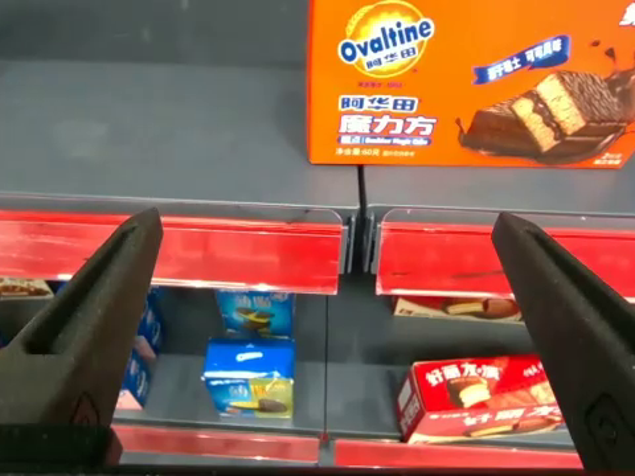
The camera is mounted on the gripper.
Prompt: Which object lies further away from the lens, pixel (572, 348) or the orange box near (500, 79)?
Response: The orange box near (500, 79) is the farther one.

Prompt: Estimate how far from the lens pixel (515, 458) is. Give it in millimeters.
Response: 541 mm.

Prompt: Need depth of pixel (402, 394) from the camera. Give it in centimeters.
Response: Approximately 52.1 cm.

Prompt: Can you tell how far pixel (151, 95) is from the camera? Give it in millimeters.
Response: The depth is 290 mm.

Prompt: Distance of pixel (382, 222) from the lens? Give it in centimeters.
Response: The camera is 22.4 cm from pixel (382, 222).

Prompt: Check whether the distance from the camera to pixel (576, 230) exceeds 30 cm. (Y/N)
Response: N

